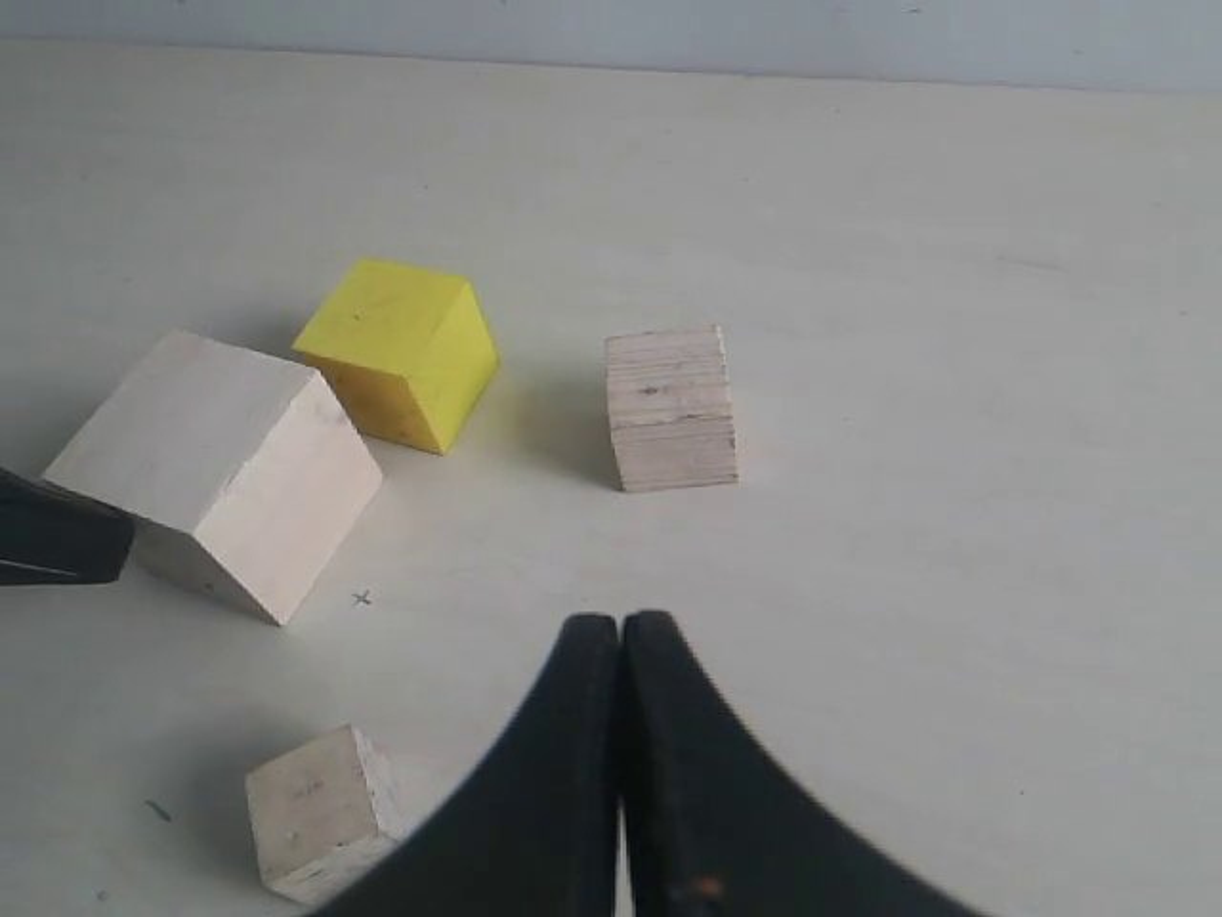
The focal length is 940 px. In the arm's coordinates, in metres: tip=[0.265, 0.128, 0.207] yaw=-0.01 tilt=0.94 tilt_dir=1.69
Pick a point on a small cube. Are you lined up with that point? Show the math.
Small cube: pixel (669, 390)
Going straight down, the gripper lands at: (713, 903)
Error right in the picture ≈ -0.005 m
Error up in the picture ≈ 0.181 m
Picture right, in the arm's axes = (cos(yaw), sin(yaw)) = (cos(-0.01), sin(-0.01)) = (1.000, -0.010)
Picture up, in the arm's axes = (-sin(yaw), cos(yaw)) = (0.010, 1.000)
Move = error right * picture right + error up * picture up = -0.005 * (1.000, -0.010) + 0.181 * (0.010, 1.000) = (-0.003, 0.181) m
Target = tip + move = (0.265, 0.128) + (-0.003, 0.181) = (0.262, 0.309) m
Length of the move = sqrt((-0.003)^2 + 0.181^2) = 0.181 m
Lined up (within 0.02 m)? 0.181 >= 0.02, so no
